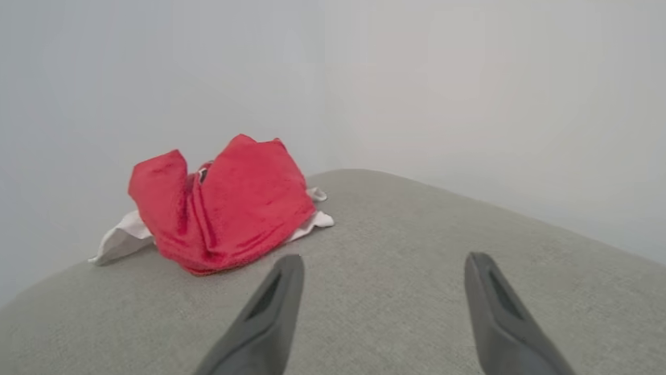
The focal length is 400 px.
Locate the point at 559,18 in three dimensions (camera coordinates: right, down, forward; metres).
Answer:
(0.247, -0.185, 0.412)

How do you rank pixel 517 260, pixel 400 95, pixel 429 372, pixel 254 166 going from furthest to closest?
pixel 400 95 > pixel 254 166 > pixel 517 260 > pixel 429 372

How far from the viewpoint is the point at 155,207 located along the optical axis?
39.5cm

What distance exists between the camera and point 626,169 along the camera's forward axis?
40.0 cm

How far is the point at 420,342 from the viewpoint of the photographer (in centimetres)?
25.6

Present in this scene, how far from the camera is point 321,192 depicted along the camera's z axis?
19.65 inches

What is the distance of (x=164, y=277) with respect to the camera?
1.252 ft

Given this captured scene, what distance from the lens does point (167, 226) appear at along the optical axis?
1.249 ft

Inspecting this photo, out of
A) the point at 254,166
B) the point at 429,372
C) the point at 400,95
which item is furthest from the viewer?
the point at 400,95

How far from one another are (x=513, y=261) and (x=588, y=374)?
0.12 metres

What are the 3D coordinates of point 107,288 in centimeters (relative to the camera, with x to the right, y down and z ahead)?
(-20.8, 9.4, 38.6)

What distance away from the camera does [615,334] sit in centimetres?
24.1

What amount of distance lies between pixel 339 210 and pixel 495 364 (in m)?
0.37

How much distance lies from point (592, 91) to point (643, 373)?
0.31m

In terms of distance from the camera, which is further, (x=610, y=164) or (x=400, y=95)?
(x=400, y=95)

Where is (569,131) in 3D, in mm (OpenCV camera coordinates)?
(277, -66, 440)

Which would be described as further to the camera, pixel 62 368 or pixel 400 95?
pixel 400 95

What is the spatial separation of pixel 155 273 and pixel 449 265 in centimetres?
27.2

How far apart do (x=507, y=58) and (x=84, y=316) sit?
20.46 inches

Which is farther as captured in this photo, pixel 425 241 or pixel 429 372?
pixel 425 241

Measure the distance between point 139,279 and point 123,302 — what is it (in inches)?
1.21

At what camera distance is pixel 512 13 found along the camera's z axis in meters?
0.45

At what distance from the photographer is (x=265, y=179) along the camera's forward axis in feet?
1.45
